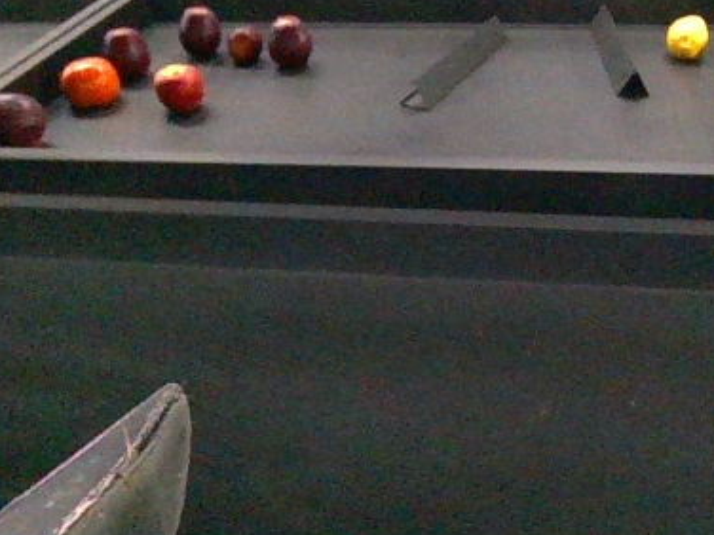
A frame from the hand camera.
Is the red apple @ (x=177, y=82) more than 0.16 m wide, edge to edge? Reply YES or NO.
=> NO
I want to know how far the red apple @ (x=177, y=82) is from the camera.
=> 1.115 m
